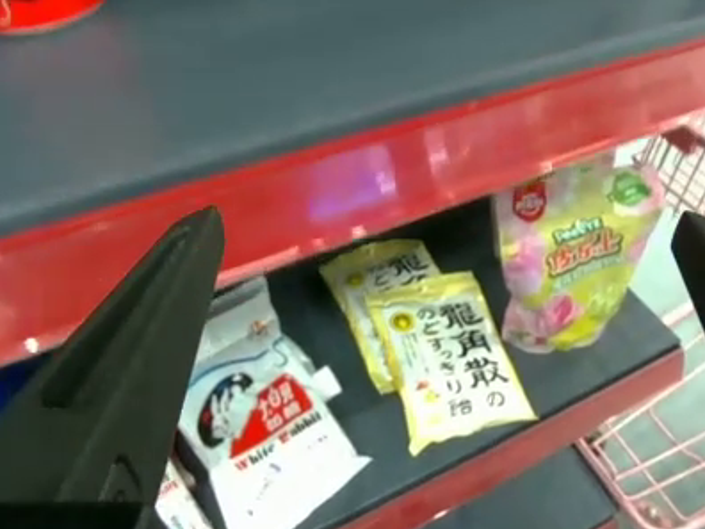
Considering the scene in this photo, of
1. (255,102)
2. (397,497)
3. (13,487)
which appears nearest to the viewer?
(13,487)

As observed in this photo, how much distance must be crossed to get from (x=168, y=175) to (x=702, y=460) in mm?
1145

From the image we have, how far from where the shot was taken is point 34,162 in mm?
224

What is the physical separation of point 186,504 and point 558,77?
0.458 meters

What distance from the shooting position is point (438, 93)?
0.777 feet

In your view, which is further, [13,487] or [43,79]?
[43,79]

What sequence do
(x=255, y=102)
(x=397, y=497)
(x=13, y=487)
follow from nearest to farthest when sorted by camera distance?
(x=13, y=487), (x=255, y=102), (x=397, y=497)

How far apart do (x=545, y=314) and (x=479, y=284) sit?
112mm

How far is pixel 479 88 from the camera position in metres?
0.241

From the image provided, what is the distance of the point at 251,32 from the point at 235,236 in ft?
0.387

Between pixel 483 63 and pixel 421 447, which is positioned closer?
pixel 483 63

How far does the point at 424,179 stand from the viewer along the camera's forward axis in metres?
0.243

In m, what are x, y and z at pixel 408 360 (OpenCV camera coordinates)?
(0.059, 0.100, 0.600)

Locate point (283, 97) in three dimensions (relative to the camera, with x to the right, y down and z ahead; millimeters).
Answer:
(-28, -69, 242)

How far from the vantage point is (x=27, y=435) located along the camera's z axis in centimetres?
7.7

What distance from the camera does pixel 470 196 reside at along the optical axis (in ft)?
0.834

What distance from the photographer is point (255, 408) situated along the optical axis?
55.9 cm

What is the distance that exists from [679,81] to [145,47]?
0.259 m

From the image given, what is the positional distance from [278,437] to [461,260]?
30.7 cm

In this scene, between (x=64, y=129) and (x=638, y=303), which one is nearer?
(x=64, y=129)

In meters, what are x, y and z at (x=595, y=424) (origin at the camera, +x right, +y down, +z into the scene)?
(0.265, 0.175, 0.613)

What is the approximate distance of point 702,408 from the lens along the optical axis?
3.638 ft

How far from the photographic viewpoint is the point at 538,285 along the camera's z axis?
0.562 m
